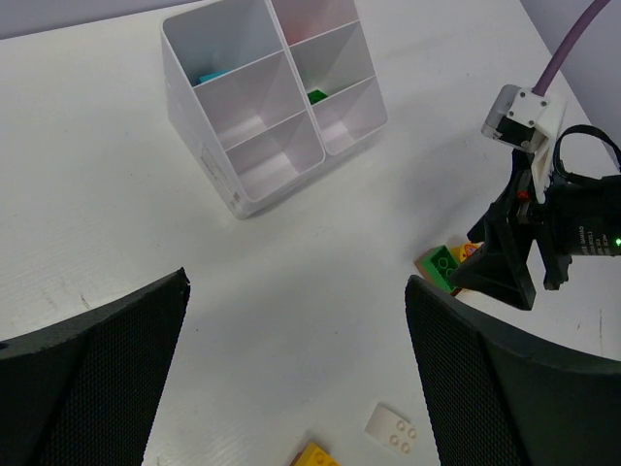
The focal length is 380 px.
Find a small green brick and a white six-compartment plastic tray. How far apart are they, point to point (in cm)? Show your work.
Small green brick: pixel (437, 264), depth ≈ 44.5 cm
White six-compartment plastic tray: pixel (248, 123), depth ≈ 43.1 cm
Offset across the image ≈ 27.2 cm
Depth offset = 44.5 - 43.1 = 1.4 cm
Distance = √(offset across the image² + depth offset²) = √(27.2² + 1.4²) = 27.2 cm
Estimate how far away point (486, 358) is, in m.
0.080
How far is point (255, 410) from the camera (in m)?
0.371
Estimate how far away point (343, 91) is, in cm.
38.1
